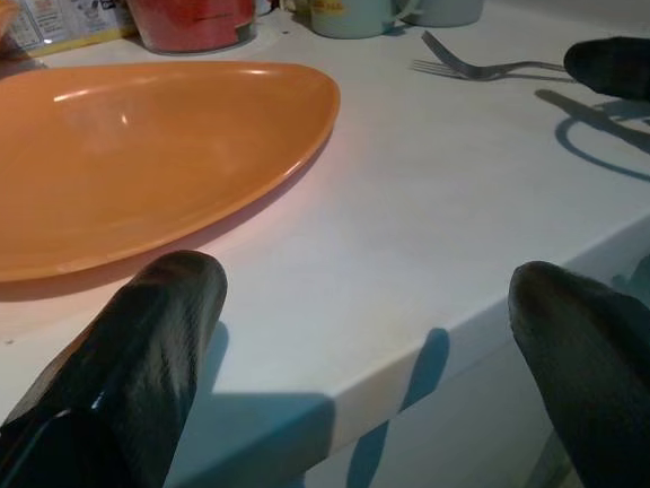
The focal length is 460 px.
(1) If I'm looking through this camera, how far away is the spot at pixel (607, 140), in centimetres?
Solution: Approximately 24.6 cm.
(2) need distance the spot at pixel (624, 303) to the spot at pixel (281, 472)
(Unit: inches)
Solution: Just about 4.3 in.
